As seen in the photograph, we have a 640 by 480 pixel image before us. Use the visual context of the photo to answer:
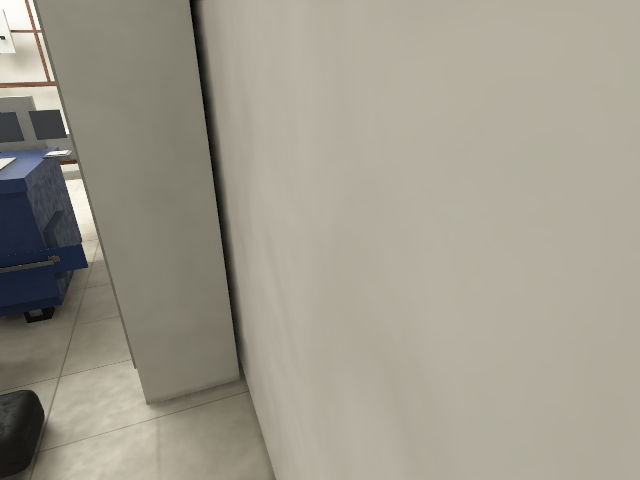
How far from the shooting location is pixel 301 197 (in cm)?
64.7

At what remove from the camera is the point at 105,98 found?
142.5 cm

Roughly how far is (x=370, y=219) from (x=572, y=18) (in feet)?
0.853

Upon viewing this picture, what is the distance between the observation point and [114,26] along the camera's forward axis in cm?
135.5

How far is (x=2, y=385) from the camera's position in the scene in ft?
6.987

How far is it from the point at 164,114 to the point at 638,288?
1.605 meters

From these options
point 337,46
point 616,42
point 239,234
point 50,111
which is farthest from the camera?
point 50,111

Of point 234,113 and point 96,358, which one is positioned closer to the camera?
point 234,113

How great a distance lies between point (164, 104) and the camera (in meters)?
1.501

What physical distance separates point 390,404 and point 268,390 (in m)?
1.029

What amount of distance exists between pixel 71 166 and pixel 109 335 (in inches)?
174.70

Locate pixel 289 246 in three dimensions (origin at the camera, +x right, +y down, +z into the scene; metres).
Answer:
(-0.060, 0.013, 0.775)

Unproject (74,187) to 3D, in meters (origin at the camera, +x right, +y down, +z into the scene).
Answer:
(-3.420, -0.731, 5.512)

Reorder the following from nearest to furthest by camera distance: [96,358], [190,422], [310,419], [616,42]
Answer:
1. [616,42]
2. [310,419]
3. [190,422]
4. [96,358]

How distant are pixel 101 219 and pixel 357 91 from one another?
4.866 ft

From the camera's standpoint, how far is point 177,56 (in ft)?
4.778

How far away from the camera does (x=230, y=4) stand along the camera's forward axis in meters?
0.911

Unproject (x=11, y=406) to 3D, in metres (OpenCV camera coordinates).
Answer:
(-1.339, 0.723, 1.717)

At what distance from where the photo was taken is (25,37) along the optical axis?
5.121m

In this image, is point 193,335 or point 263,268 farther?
point 193,335

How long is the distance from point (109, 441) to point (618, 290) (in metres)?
2.147

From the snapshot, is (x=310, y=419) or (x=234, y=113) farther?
(x=234, y=113)

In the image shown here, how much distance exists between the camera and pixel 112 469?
167.8 cm
